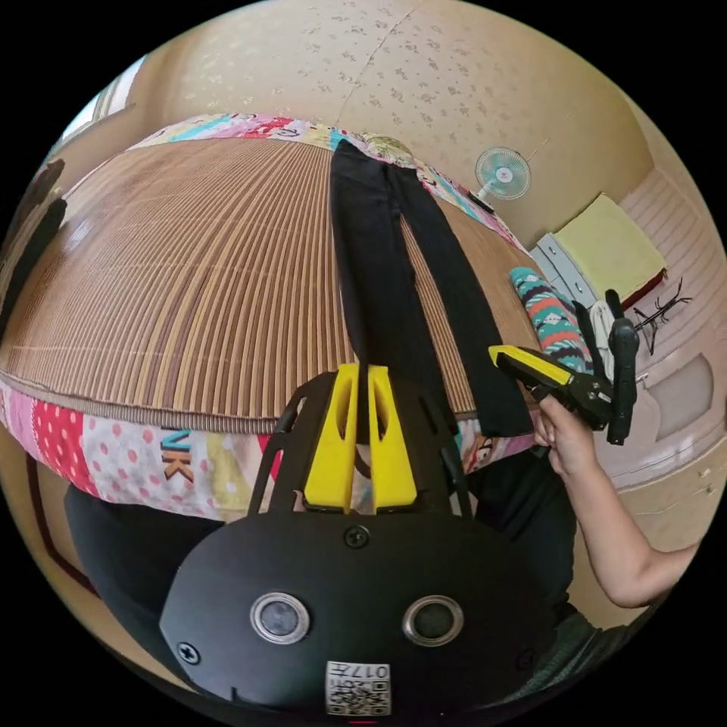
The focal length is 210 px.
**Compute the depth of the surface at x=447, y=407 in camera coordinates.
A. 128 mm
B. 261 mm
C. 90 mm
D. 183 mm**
B

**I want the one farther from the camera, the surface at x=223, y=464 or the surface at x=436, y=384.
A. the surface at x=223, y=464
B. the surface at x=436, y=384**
B

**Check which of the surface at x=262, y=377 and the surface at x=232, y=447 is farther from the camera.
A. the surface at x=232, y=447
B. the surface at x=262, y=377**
B

